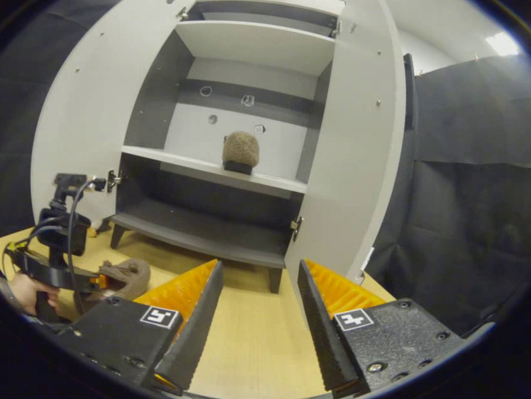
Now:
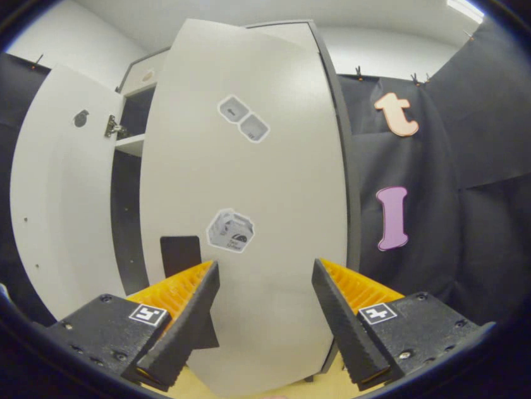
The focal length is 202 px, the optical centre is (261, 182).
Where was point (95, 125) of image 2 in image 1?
[175, 7]
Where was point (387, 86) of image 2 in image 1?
hidden
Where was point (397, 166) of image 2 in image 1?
hidden
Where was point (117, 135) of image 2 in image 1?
[182, 19]
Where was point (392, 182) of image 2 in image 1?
hidden
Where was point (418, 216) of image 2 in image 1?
hidden
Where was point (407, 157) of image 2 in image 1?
hidden
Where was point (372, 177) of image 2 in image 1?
hidden
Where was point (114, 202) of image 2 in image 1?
[156, 60]
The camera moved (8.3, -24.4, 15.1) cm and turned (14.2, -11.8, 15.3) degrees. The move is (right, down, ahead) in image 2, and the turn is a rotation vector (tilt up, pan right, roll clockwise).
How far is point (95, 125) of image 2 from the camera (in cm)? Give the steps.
In image 1: (175, 7)
Lens distortion: too large to triangulate
Depth by eye: about 32.6 cm
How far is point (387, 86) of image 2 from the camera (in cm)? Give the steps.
In image 1: hidden, so can't triangulate
Depth by eye: about 82.5 cm
